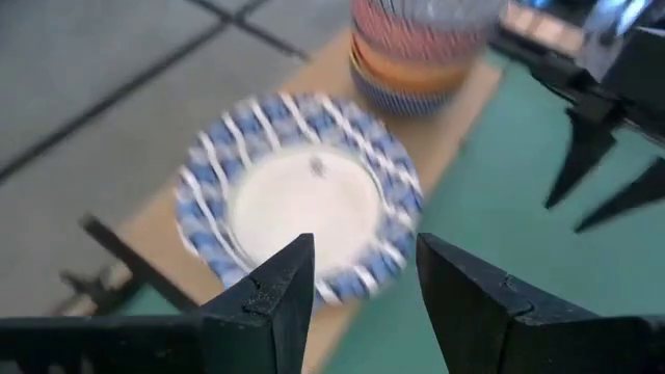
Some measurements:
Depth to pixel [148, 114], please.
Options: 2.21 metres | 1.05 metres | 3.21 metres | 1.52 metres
1.52 metres
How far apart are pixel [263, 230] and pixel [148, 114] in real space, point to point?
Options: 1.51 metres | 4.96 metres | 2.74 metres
1.51 metres
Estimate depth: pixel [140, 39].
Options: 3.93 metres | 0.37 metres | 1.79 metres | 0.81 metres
1.79 metres
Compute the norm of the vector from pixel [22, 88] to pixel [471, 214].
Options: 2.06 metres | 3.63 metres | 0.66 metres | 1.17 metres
2.06 metres
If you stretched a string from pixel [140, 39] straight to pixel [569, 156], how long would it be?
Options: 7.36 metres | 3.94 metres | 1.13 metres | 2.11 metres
2.11 metres
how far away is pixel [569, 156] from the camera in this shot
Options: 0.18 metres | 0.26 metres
0.26 metres
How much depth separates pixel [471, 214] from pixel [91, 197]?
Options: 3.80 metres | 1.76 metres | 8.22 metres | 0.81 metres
0.81 metres
